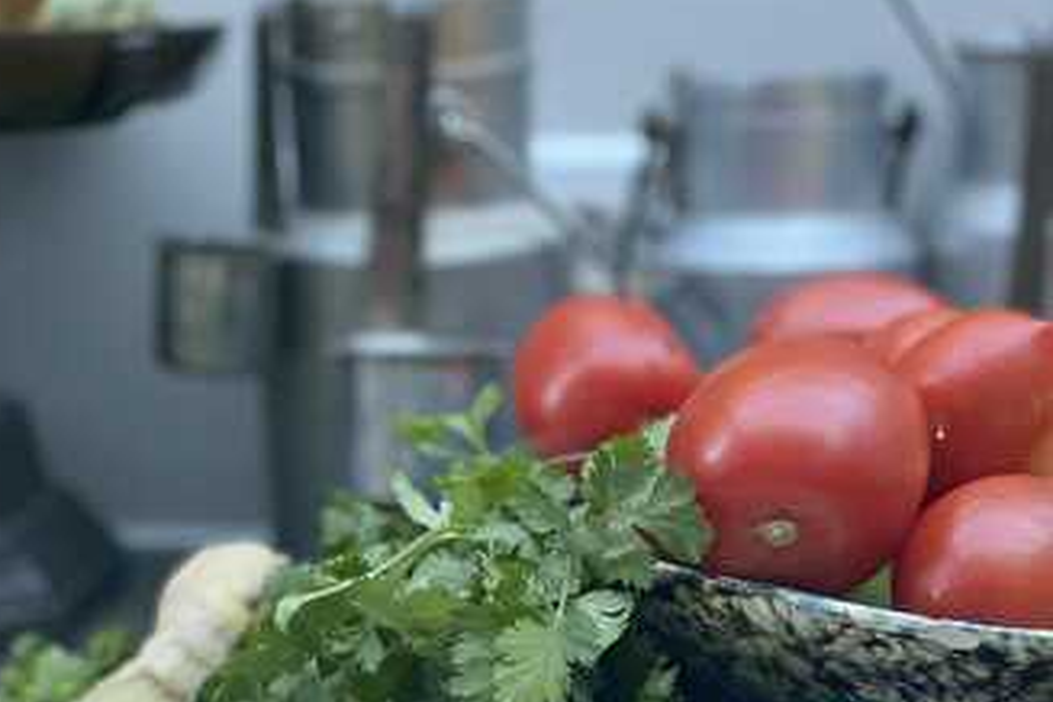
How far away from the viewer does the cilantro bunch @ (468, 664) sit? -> Approximately 1.01 m.
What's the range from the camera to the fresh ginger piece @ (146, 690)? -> Approximately 1.16 m.
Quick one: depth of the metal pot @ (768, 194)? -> Approximately 1.53 m.
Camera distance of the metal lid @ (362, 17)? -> Approximately 1.50 m.
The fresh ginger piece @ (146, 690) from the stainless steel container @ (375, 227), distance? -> Approximately 0.38 m.
